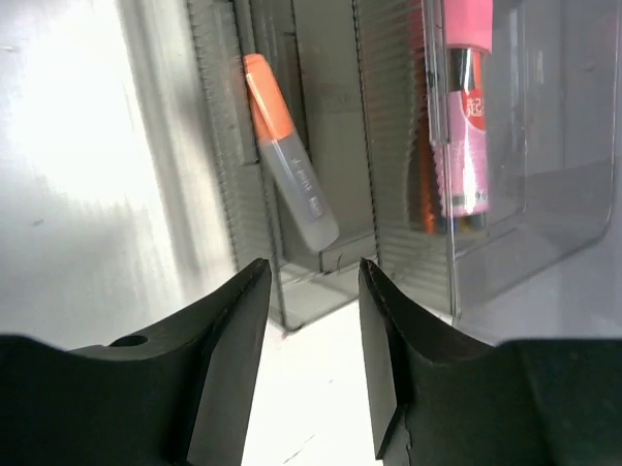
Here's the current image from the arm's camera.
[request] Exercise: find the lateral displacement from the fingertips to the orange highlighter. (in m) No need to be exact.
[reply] 0.02 m left
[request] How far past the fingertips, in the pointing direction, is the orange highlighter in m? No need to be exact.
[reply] 0.09 m
